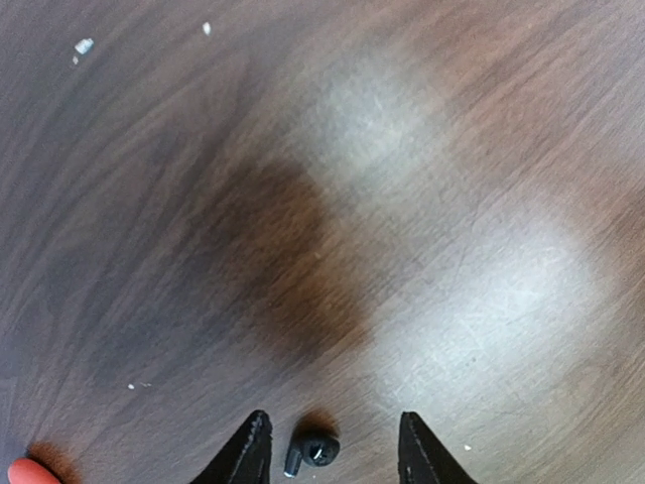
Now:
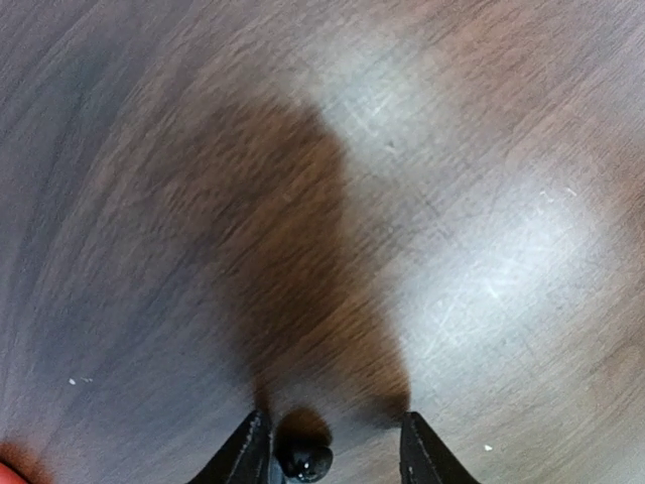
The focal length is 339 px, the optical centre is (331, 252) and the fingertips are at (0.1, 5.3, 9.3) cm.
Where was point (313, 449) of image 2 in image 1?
[325, 440]
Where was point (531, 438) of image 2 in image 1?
[504, 441]
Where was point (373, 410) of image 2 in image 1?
[374, 410]
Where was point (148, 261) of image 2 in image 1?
[213, 295]
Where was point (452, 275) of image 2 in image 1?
[431, 309]
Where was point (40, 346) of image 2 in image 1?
[106, 356]
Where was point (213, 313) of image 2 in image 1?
[259, 333]
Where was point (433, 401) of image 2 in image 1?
[420, 404]
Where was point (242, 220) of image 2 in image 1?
[286, 269]
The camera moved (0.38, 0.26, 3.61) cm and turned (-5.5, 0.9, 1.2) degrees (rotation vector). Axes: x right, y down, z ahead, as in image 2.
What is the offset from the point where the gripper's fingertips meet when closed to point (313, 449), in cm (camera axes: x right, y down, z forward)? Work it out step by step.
In image 1: (325, 440)
Lens distortion: noticeable, but triangulation still works here
Without the rotation = (325, 440) rotated by (5.5, -0.9, -1.2) degrees = (323, 400)
Disparity in y = 400 − 449 = -49 px
Pixels from centre = 400 − 252 = 148 px
Depth = (focal length × move down − pixels from centre × move ahead) / disparity = (339 × 0.26 − 148 × 3.61) / (-49) = (88.14 − 534.28) / (-49) = -446.14 / (-49) = 9.1 cm
Right of the camera ≈ -0.5 cm
Down from the camera ≈ 6.0 cm
Offset = (right, down, depth) − fingertips = (-0.5, 6.0, 9.1) − (0.1, 5.3, 9.3) = (-0.6, 0.7, -0.2) cm
Between the fingers? yes
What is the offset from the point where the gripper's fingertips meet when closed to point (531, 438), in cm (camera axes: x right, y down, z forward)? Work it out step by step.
In image 1: (504, 441)
Lens distortion: noticeable, but triangulation still works here
Without the rotation = (504, 441) rotated by (5.5, -0.9, -1.2) degrees = (493, 396)
Disparity in y = 396 − 438 = -42 px
Pixels from centre = 396 − 252 = 144 px
Depth = (focal length × move down − pixels from centre × move ahead) / disparity = (339 × 0.26 − 144 × 3.61) / (-42) = (88.14 − 519.84) / (-42) = -431.7 / (-42) = 10.3 cm
Right of the camera ≈ 7.8 cm
Down from the camera ≈ 7.2 cm
Offset = (right, down, depth) − fingertips = (7.8, 7.2, 10.3) − (0.1, 5.3, 9.3) = (7.7, 1.9, 1.0) cm
Between the fingers? no
